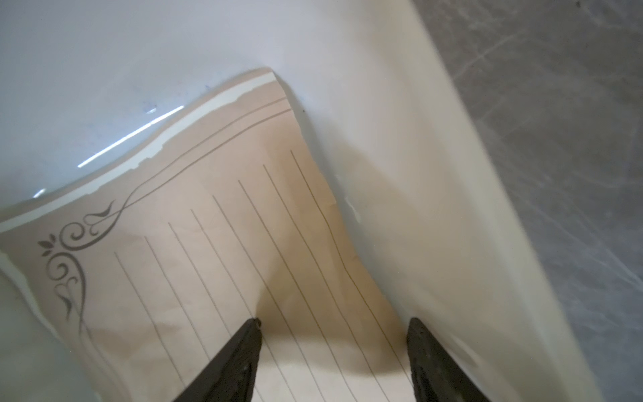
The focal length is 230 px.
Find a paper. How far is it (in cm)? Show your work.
Position in the image: (208, 239)
Opposite edges: (82, 365), (344, 230)
Apparent span = √((344 − 82)² + (365 − 230)²) = 295 px
True span ≈ 12.9 cm
Depth = focal length × true span / apparent span = 230 × 12.9 / 295 = 10.1 cm
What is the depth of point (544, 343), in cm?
10.9
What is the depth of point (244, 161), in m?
0.101
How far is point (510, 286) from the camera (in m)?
0.108
